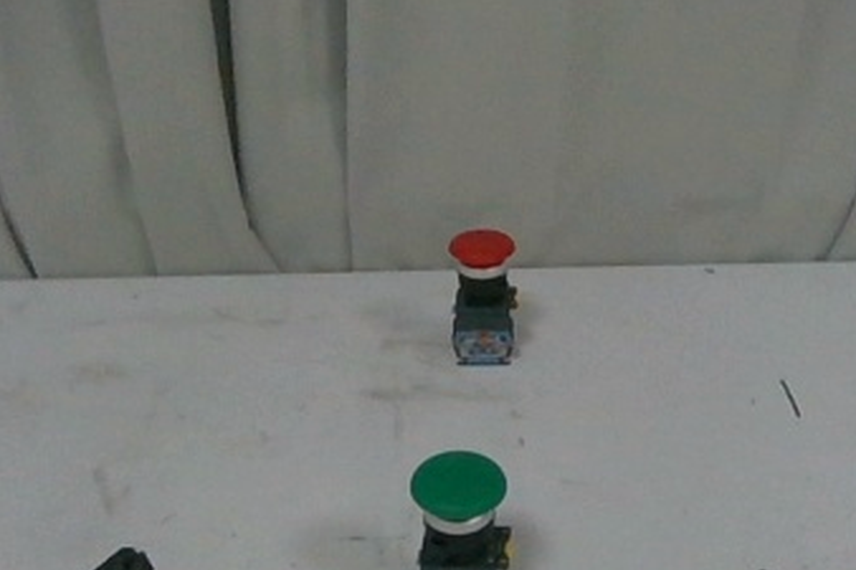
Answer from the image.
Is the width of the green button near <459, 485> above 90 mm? nope
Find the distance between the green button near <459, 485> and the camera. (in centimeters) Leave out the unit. 40
